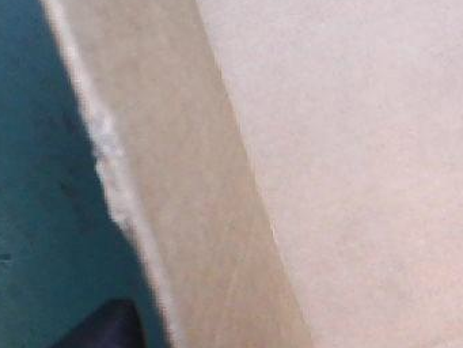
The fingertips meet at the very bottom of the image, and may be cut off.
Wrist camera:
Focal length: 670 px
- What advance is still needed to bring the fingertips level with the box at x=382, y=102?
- 10.2 cm
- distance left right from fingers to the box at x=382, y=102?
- Right 1.7 cm
